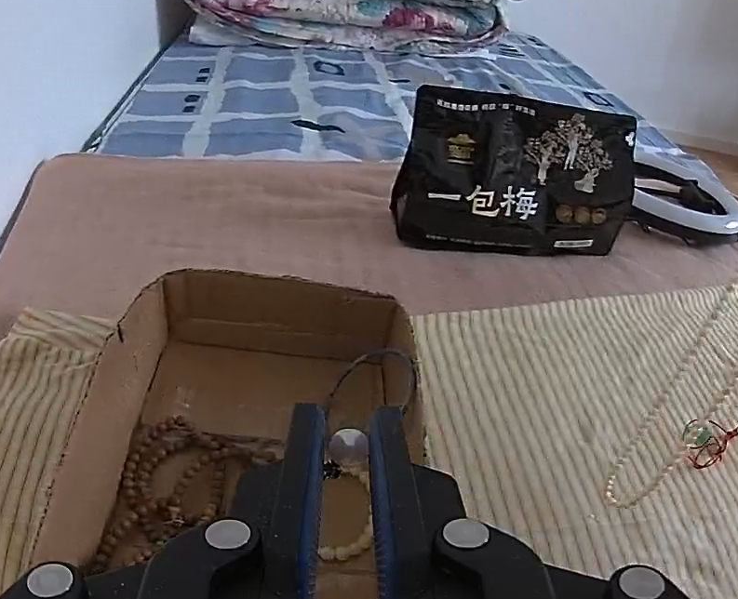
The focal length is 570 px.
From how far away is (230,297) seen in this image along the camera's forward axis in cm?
37.2

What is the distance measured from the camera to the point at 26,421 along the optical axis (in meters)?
0.32

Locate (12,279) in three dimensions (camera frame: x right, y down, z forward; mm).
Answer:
(-304, -15, 423)

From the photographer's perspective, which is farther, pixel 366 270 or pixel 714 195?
pixel 714 195

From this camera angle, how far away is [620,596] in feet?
0.22

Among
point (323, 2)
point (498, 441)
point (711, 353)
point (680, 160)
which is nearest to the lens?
point (498, 441)

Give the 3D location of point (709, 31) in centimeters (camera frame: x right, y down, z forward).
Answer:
(125.7, -95.5, 165.0)

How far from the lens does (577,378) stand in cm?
42.1

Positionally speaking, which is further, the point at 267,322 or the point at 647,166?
the point at 647,166

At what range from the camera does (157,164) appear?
1.967ft

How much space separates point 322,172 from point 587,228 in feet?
0.97

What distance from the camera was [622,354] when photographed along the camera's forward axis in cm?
44.9

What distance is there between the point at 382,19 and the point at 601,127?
2.547ft

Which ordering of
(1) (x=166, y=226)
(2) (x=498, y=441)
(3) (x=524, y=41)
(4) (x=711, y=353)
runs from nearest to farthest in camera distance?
(2) (x=498, y=441), (4) (x=711, y=353), (1) (x=166, y=226), (3) (x=524, y=41)

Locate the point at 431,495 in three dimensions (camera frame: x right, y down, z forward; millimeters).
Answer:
(11, 33, 93)

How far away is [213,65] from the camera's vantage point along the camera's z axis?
1.00 metres

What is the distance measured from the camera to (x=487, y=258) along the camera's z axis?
1.781 feet

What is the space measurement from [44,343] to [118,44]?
65.0cm

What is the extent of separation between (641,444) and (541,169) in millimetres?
275

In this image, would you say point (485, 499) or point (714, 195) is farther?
point (714, 195)

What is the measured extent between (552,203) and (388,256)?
0.17m

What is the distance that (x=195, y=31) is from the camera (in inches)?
42.19

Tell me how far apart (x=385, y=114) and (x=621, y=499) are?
66.5 centimetres
